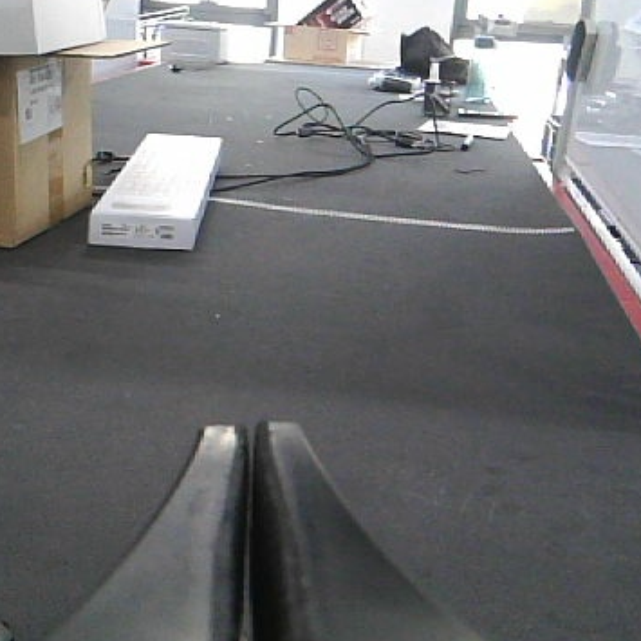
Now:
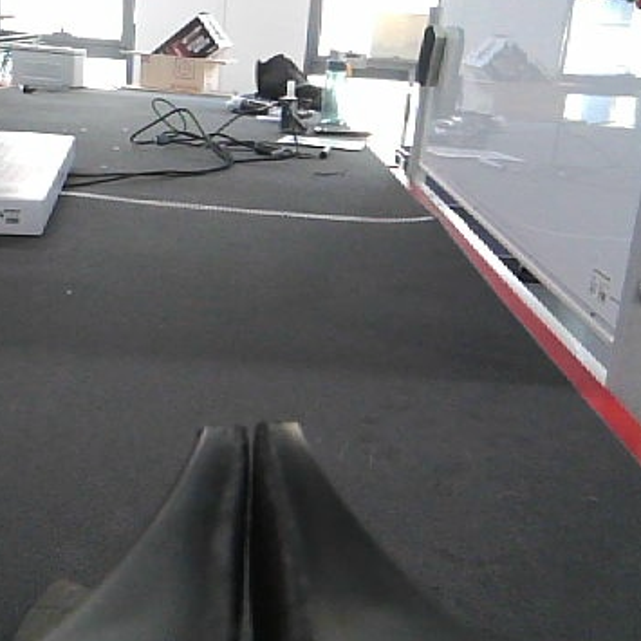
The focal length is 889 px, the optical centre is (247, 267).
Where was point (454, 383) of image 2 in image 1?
[578, 431]
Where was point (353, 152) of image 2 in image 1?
[496, 142]
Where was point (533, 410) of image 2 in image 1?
out of view
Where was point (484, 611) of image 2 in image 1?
out of view
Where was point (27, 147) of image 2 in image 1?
[179, 155]
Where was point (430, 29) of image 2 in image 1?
[582, 24]
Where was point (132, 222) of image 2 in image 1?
[275, 235]
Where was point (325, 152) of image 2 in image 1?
[467, 143]
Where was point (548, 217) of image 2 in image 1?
out of view
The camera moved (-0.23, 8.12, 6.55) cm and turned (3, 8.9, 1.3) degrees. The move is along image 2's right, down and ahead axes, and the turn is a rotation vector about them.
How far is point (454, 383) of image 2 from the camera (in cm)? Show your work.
Match in image 1: (578, 431)
Lens distortion: small
Corrected for the turn = (578, 431) rotated by (-3, -8.9, -1.3) degrees = (435, 466)
Shift in y = 466 - 383 = 83 px
Pixels from centre = 466 - 267 = 199 px
Depth = (focal length * move down - pixels from centre * move ahead) / shift = (889 * 8.12 - 199 * 6.55) / 83 = (7218.68 - 1303.45) / 83 = 5915.23 / 83 = 71.3 cm
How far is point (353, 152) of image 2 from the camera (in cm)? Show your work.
Match in image 1: (496, 142)
Lens distortion: small
Corrected for the turn = (496, 142) rotated by (-3, -8.9, -1.3) degrees = (349, 188)
Shift in y = 188 - 152 = 36 px
Pixels from centre = 188 - 267 = -79 px
Depth = (focal length * move down - pixels from centre * move ahead) / shift = (889 * 8.12 - (-79) * 6.55) / 36 = (7218.68 - (-517.45)) / 36 = 7736.13 / 36 = 214.9 cm
